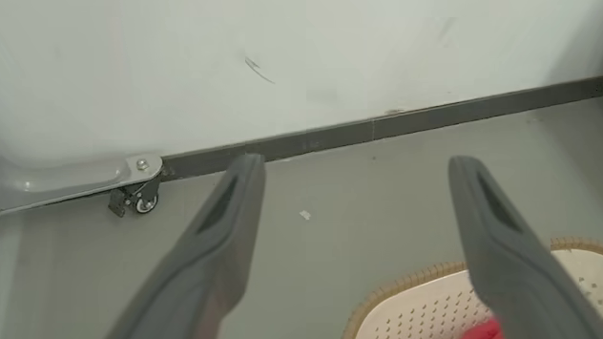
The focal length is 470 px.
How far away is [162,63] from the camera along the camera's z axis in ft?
1.877

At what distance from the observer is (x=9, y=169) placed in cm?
61.5

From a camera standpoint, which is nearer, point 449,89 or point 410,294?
point 410,294

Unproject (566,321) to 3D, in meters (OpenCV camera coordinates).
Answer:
(0.036, 0.021, 0.063)

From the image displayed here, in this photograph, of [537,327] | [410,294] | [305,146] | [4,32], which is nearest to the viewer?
[537,327]

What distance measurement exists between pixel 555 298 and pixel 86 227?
2.295 ft

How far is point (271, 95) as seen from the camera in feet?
2.087

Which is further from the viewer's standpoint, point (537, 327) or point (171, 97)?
point (171, 97)

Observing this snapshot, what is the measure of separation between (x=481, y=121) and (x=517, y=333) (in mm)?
707

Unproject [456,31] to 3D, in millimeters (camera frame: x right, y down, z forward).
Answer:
(209, -183, 595)

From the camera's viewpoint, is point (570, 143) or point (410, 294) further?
point (570, 143)

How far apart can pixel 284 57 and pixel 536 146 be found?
0.407 m

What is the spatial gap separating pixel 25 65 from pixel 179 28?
174mm

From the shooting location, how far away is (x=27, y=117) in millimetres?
602

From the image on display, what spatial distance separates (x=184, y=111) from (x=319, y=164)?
205mm

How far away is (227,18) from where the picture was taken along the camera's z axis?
1.759 feet

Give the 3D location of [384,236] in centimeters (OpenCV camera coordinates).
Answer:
(10.9, 8.9, 61.8)

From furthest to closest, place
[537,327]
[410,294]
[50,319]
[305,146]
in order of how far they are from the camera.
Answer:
[305,146] > [50,319] > [410,294] > [537,327]

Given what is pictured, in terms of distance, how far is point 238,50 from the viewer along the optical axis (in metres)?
0.572

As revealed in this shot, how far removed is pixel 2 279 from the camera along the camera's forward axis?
63.6 centimetres

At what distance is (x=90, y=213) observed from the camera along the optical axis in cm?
69.6

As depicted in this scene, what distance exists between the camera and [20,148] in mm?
635

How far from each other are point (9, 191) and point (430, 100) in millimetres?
566
